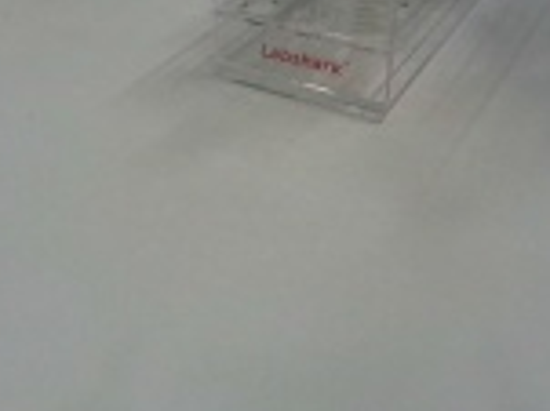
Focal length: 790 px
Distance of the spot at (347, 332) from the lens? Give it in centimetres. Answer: ~23.1 centimetres.
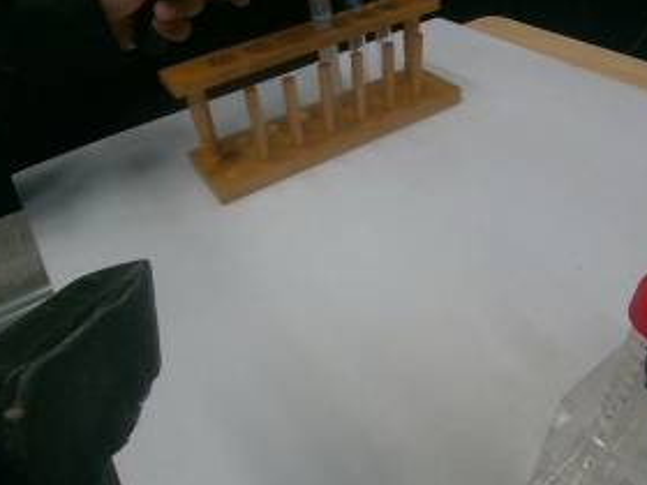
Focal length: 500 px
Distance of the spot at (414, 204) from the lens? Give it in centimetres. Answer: ~35.9 centimetres.
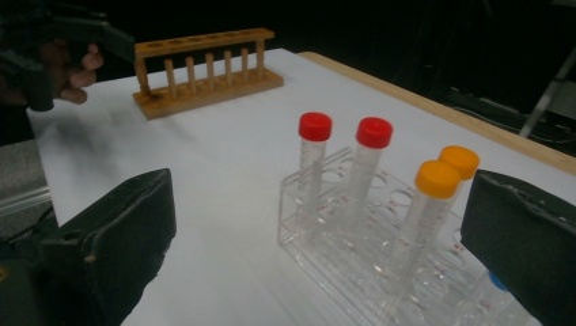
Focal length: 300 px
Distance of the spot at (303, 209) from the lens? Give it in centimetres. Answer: ~21.4 centimetres.
